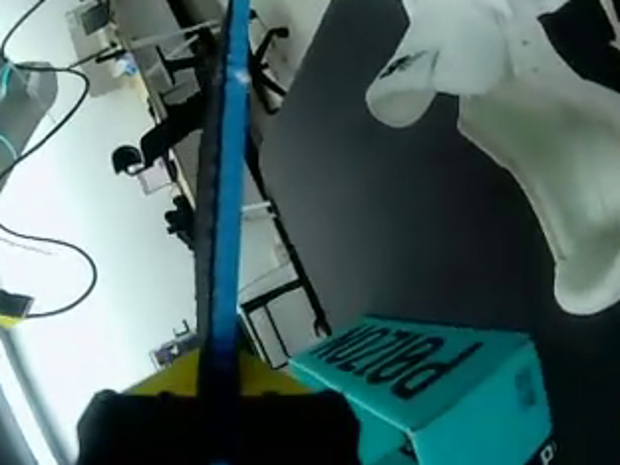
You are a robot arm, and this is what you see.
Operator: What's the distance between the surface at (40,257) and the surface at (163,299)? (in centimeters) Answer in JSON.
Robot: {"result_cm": 101.4}
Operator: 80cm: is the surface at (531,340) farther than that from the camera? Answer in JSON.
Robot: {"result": false}
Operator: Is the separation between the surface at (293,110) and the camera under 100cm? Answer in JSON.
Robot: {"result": true}
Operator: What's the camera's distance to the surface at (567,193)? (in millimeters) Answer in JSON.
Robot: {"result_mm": 211}
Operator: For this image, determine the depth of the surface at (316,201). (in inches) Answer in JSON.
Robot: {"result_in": 29.2}
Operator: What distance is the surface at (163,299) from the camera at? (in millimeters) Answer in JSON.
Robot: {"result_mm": 2906}
